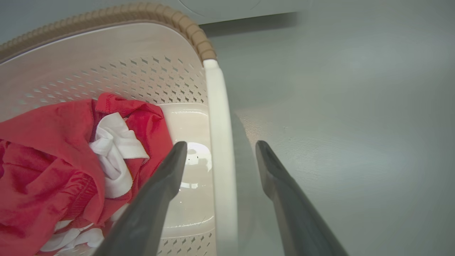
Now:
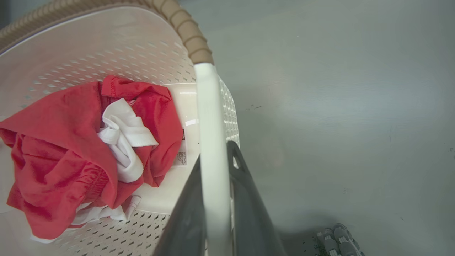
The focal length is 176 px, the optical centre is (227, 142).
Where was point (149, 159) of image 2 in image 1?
moved
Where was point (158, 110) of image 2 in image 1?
moved
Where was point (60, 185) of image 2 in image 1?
moved
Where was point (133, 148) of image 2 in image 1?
moved
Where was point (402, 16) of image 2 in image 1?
[394, 126]
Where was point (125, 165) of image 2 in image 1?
moved
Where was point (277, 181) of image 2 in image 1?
out of view
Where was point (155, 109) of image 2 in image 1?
moved
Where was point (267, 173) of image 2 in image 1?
out of view
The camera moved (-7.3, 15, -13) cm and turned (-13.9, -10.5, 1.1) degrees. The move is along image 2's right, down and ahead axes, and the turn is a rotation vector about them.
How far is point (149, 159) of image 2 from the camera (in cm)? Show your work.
In image 1: it moved, so can't triangulate
Estimated depth ≈ 21.5 cm
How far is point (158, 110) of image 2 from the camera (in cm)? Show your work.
In image 1: it moved, so can't triangulate
Estimated depth ≈ 22.5 cm
